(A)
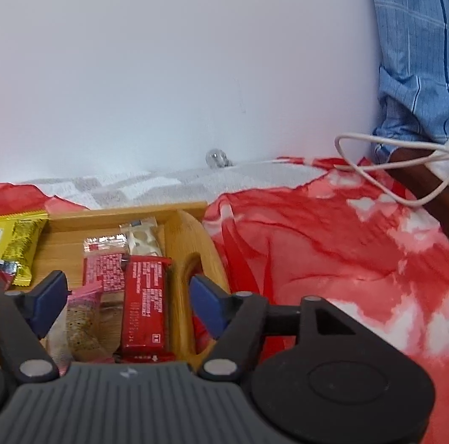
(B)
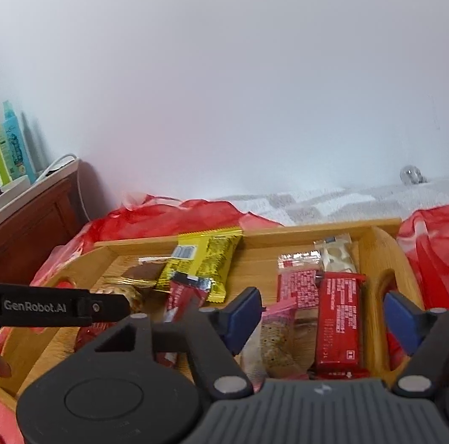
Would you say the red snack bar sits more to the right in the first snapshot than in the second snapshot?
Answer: no
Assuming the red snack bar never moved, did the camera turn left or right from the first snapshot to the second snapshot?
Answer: left
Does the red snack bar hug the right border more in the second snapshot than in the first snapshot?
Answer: yes
